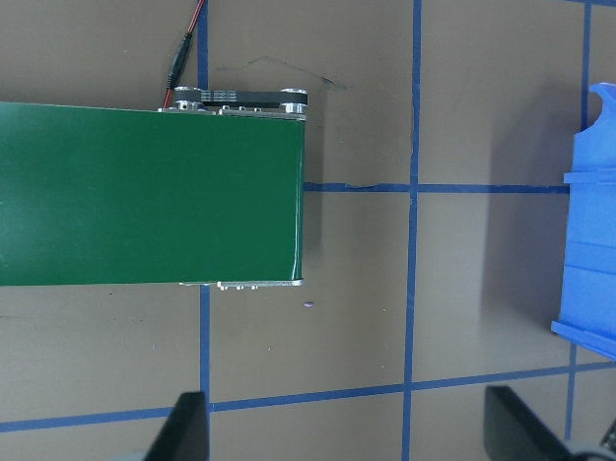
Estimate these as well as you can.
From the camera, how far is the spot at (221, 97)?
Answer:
41.7 centimetres.
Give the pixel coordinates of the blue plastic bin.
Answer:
(592, 221)
